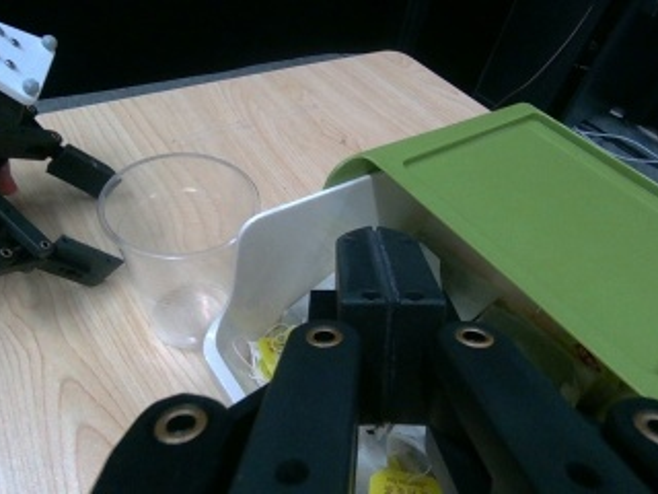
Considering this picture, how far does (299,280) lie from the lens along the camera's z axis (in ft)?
0.710

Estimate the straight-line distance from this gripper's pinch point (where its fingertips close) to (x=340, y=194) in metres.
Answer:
0.083

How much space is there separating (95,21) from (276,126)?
1.027 m

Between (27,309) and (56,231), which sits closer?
(27,309)

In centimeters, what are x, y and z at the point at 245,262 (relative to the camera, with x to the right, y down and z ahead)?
(-3.3, 0.6, 18.0)

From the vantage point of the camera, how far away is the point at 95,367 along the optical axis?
9.43 inches

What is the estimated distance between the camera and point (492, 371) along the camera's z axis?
0.065 metres

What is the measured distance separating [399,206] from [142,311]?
164 millimetres

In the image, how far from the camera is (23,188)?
321 millimetres

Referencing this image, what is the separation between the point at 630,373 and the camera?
13.4 cm

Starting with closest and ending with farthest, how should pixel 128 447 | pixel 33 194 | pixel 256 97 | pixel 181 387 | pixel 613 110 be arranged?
1. pixel 128 447
2. pixel 181 387
3. pixel 33 194
4. pixel 256 97
5. pixel 613 110

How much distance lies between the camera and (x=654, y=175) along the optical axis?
162.0cm

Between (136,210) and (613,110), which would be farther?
(613,110)

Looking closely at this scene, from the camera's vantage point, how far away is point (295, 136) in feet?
1.358

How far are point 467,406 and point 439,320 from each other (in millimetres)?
20

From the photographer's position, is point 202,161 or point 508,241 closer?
point 508,241

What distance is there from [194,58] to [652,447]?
1.510 metres

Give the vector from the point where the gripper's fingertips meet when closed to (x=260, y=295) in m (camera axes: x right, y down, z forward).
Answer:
(-0.040, 0.015, 0.090)

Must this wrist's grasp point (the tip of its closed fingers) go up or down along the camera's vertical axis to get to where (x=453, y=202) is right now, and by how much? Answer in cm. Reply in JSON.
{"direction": "up", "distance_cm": 2.4}

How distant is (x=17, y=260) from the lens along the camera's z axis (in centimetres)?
21.9

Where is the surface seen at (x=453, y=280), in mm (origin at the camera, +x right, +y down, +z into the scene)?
(66, 18, 239)

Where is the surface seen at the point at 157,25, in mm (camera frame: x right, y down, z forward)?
(-480, -618, 1239)

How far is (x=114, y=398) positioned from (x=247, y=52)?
1.390 meters

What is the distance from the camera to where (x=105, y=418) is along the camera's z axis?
0.223m

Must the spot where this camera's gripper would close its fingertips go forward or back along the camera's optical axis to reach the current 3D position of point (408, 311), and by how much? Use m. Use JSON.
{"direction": "back", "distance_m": 0.033}

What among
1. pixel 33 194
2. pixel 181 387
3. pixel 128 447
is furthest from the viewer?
pixel 33 194

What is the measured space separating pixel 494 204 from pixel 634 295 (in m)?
0.060
